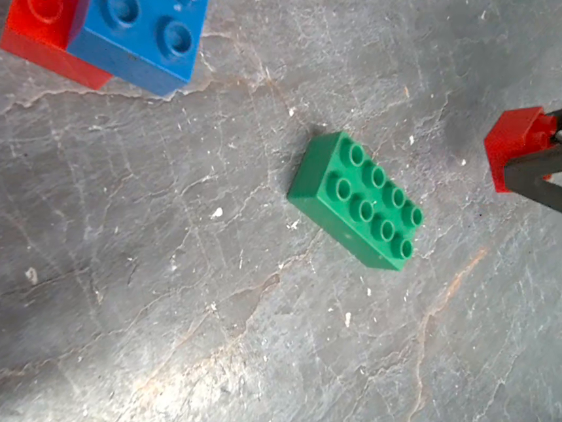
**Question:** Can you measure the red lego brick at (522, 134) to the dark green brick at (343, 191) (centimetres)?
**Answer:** About 11.0 cm.

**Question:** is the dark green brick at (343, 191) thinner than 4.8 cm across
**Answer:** yes

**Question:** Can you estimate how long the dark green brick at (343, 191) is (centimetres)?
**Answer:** 6.6 cm.

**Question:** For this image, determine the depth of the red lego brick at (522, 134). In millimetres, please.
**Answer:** Close to 220 mm.

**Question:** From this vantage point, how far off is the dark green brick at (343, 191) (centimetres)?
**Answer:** The depth is 18.6 cm.

